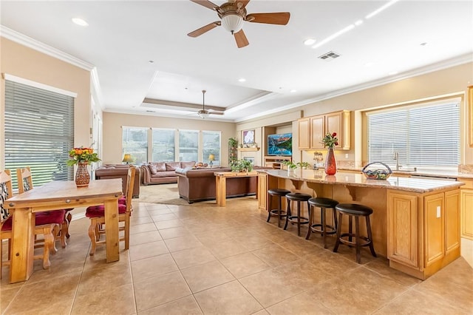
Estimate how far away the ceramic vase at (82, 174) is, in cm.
287.7
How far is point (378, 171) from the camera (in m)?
2.80
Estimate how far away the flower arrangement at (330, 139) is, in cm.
339.6
